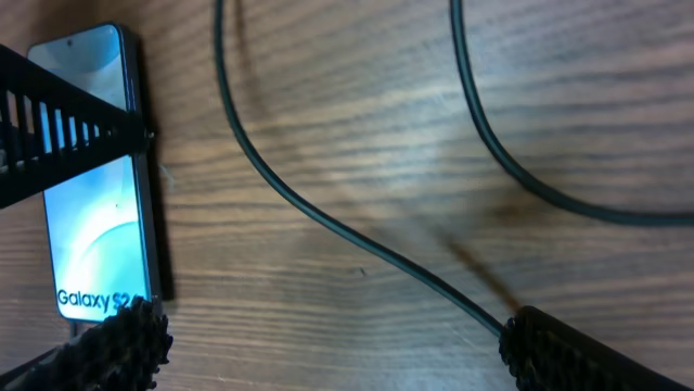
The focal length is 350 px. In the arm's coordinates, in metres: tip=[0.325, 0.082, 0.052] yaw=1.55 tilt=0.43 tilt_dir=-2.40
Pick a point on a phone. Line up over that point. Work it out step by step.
Phone: at (100, 218)
Spot straight below the gripper: (382, 264)
Gap right in the picture ≈ -0.152 m
Gap up in the picture ≈ 0.010 m
Picture right, in the arm's axes = (cos(yaw), sin(yaw)) = (cos(1.55), sin(1.55)) = (0.021, 1.000)
Picture up, in the arm's axes = (-sin(yaw), cos(yaw)) = (-1.000, 0.021)
Move = gap right · picture right + gap up · picture up = -0.152 · (0.021, 1.000) + 0.010 · (-1.000, 0.021) = (-0.013, -0.152) m
Target = tip + move = (0.325, 0.082) + (-0.013, -0.152) = (0.312, -0.070) m
Length of the move = √((-0.013)² + (-0.152)²) = 0.153 m
Lined up before the move (within 0.02 m)? 0.153 ≥ 0.02, so no
